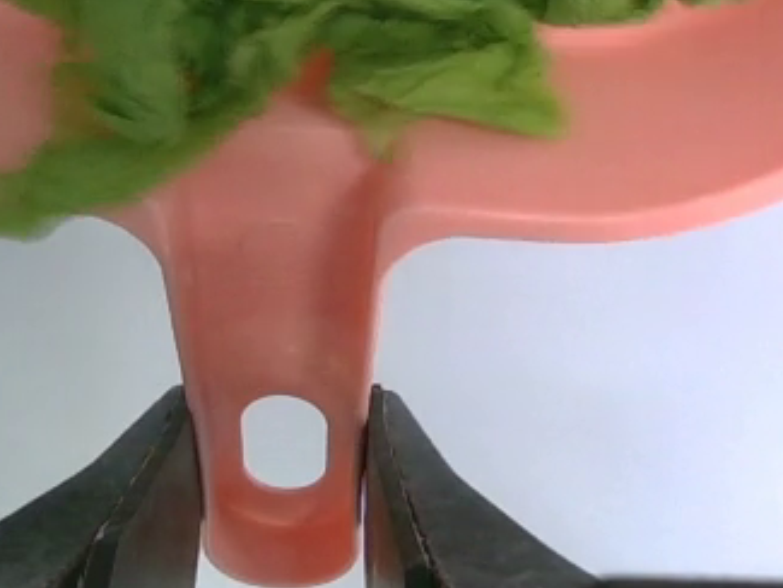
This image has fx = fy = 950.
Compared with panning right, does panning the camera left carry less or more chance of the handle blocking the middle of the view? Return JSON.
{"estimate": "more"}
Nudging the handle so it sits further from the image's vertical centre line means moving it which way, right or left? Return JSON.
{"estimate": "left"}
